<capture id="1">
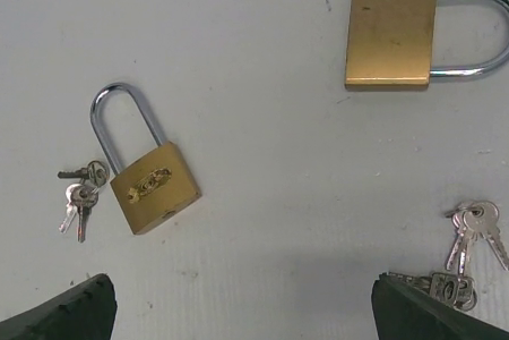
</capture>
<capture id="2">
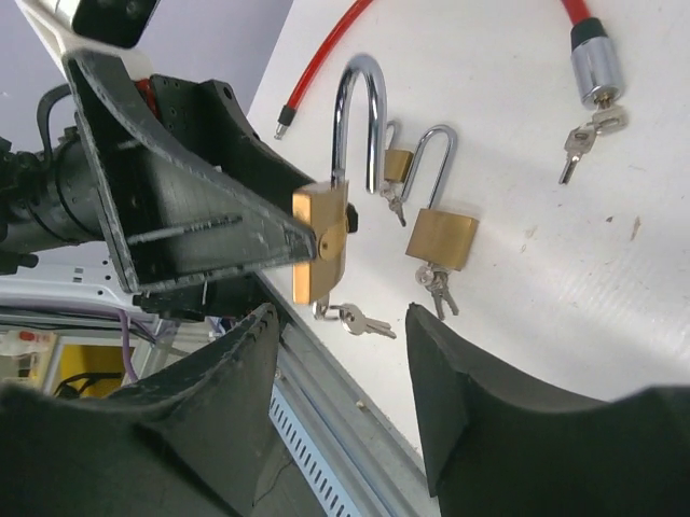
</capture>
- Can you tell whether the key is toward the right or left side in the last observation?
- right
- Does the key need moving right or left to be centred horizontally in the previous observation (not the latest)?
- right
